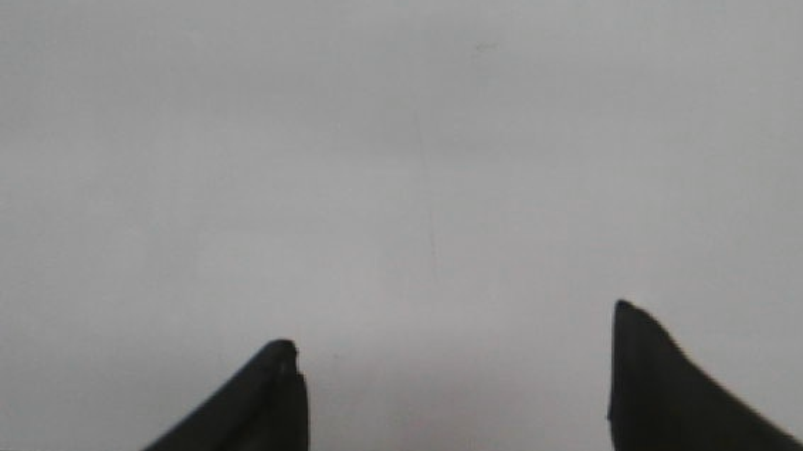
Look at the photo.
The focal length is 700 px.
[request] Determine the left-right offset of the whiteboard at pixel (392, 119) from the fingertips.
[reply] The off-center distance of the whiteboard from the gripper centerline is 2.9 cm to the left.
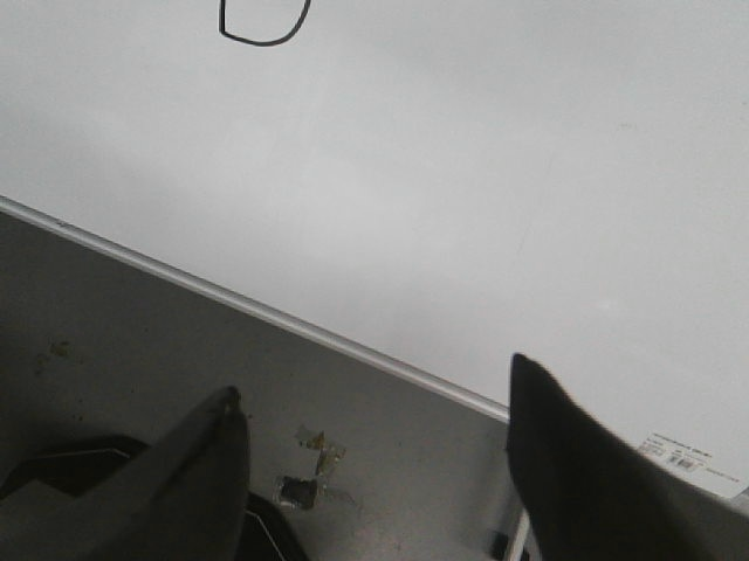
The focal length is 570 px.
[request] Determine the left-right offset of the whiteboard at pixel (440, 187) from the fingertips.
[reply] The off-center distance of the whiteboard from the gripper centerline is 3.9 cm to the right.
